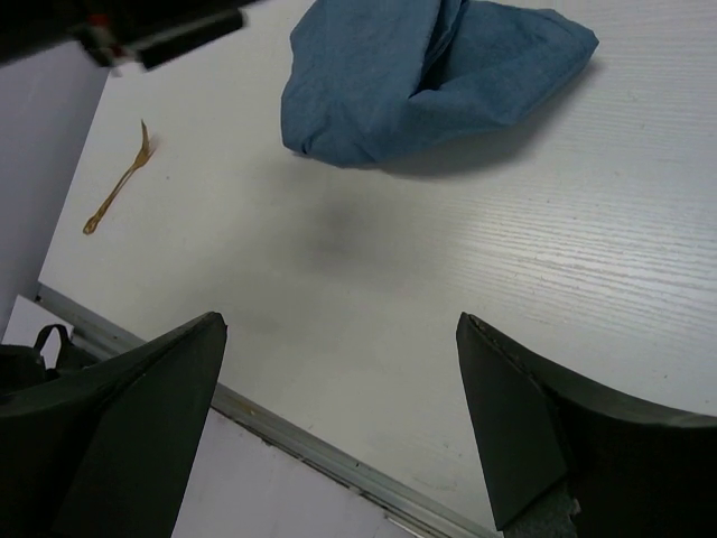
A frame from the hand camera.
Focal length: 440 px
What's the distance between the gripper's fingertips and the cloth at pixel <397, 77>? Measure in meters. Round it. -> 0.25 meters.
